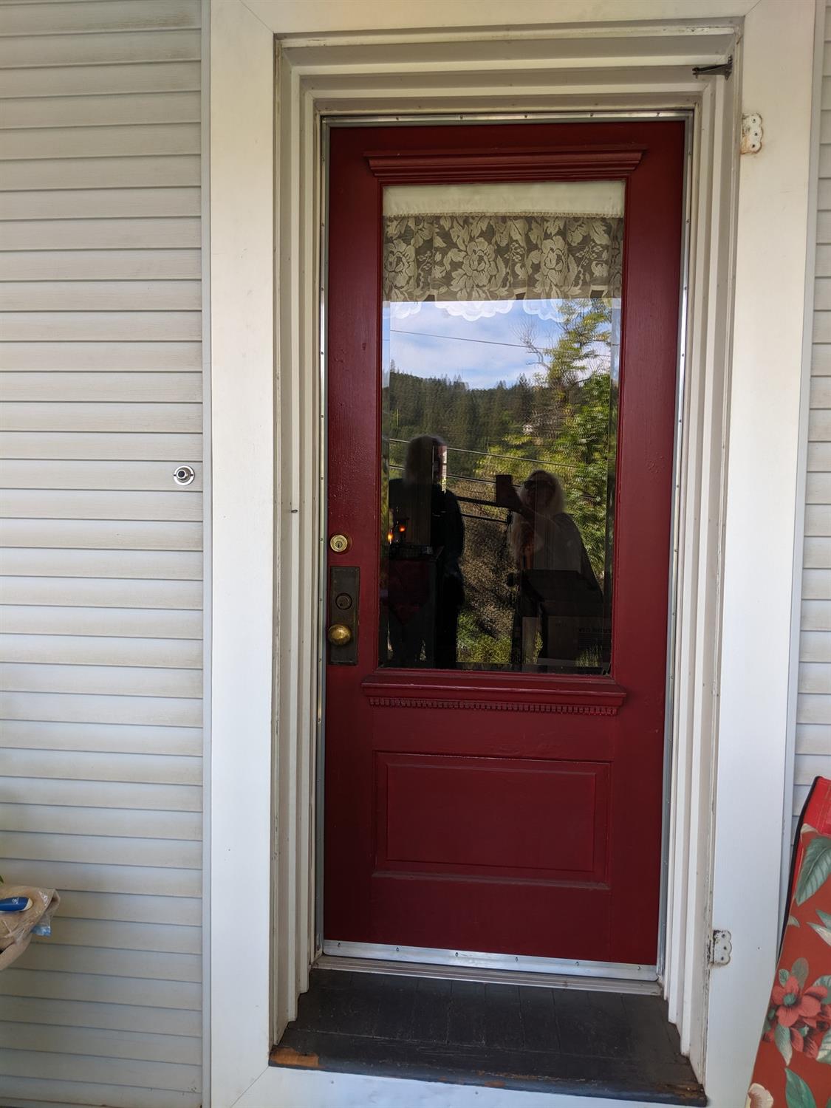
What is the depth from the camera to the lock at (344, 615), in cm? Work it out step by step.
Edges: (344, 566), (341, 664)
Physical size parallel to the image plane ≈ 24.6 cm
Size in the image = √((344 − 341)² + (664 − 566)²) = 98 px
Focal length ≈ 860 px
Distance = focal length × physical size / size in the image = 860 × 24.6 / 98 = 215.9 cm
